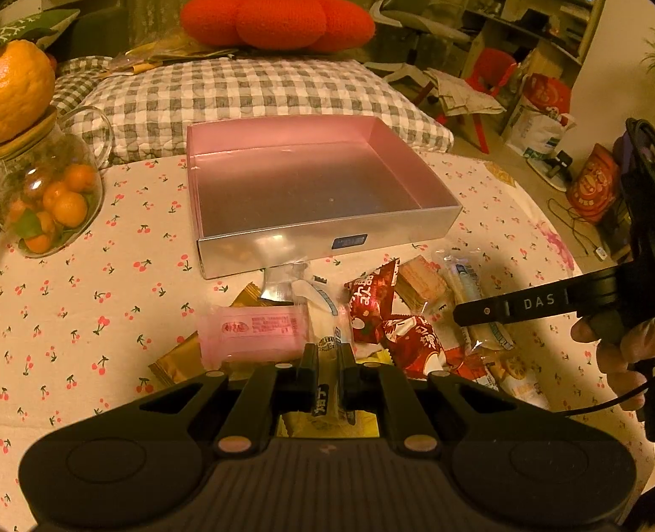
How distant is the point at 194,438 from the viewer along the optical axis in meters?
0.062

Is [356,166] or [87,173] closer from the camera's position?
[87,173]

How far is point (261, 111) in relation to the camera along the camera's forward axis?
0.364 m

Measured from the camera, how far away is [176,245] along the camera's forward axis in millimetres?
266

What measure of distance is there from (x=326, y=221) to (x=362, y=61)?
6.781 feet

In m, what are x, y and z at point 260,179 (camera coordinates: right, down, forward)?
(-0.075, -0.097, 0.338)

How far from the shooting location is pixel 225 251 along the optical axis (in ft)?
0.747

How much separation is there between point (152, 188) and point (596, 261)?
147.0 centimetres

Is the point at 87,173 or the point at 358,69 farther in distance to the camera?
the point at 358,69

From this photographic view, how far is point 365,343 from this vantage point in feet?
0.724

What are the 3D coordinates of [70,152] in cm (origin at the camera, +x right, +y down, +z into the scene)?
(-27.2, -12.3, 23.4)

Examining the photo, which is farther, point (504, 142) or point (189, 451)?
point (504, 142)

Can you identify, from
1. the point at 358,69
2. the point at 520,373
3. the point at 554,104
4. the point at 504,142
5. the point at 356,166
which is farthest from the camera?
the point at 504,142

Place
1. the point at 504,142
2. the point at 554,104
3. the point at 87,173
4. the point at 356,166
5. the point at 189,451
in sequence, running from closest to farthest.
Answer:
the point at 189,451 → the point at 87,173 → the point at 356,166 → the point at 554,104 → the point at 504,142

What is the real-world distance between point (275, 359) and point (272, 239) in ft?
0.310

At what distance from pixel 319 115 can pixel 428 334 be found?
0.307 metres

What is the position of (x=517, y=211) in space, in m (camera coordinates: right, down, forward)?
(0.289, -0.086, 0.412)

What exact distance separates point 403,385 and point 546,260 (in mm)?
378

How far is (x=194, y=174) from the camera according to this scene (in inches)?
12.76

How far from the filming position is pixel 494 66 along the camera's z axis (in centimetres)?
108.1

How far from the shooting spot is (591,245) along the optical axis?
3.367ft

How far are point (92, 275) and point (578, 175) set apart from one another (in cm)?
183.5

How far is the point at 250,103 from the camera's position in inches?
14.13
